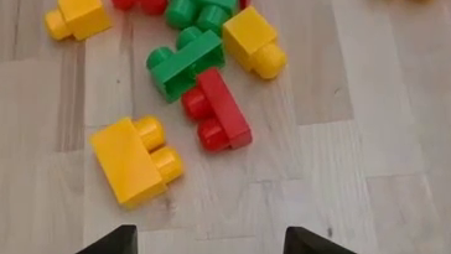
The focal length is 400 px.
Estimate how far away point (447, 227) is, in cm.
30.3
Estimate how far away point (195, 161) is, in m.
0.34
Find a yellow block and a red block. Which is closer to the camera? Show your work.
Yellow block: at (81, 19), depth ≈ 36.4 cm
Red block: at (207, 100), depth ≈ 32.8 cm
Comparison: 32.8 < 36.4
Closer: red block
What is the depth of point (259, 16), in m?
0.34
